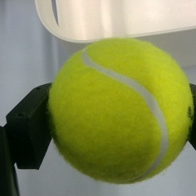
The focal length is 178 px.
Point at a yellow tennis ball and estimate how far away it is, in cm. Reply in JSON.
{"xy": [120, 110], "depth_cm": 6.8}
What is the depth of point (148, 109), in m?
0.07
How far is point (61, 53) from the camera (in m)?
0.29
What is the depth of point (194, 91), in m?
0.09
